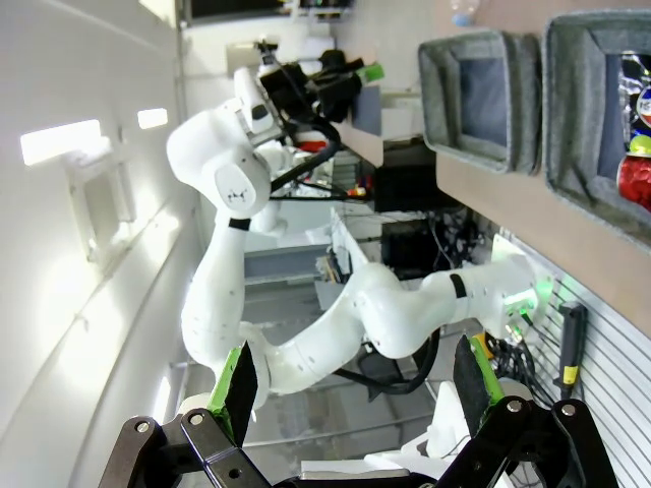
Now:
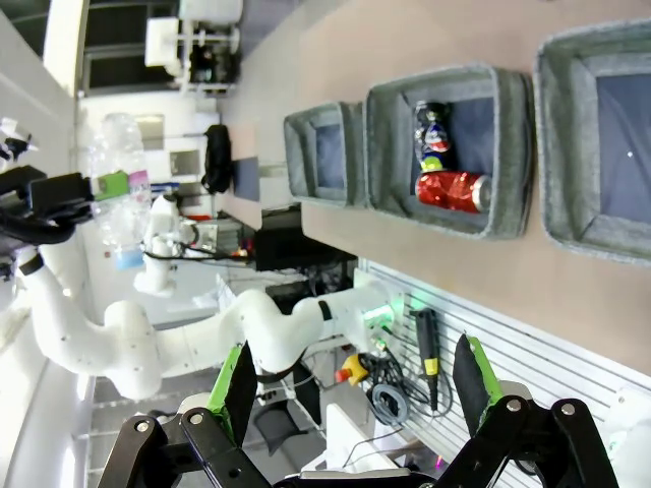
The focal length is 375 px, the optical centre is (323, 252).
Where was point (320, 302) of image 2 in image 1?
[453, 276]
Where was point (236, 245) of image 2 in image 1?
[353, 181]
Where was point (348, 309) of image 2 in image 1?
[487, 291]
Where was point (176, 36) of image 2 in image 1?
out of view
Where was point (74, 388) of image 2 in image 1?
[177, 317]
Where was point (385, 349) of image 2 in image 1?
[521, 341]
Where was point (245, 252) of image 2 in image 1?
[363, 190]
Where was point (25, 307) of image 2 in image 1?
[127, 239]
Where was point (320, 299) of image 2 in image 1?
[453, 272]
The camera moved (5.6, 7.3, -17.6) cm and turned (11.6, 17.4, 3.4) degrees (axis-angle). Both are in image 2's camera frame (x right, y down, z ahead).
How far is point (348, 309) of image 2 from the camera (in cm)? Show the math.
Match in image 1: (487, 291)
Lens distortion: too large to triangulate
Depth by eye: about 94.8 cm
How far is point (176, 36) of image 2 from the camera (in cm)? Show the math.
Match in image 1: out of view, so can't triangulate
Depth by eye: about 421.6 cm
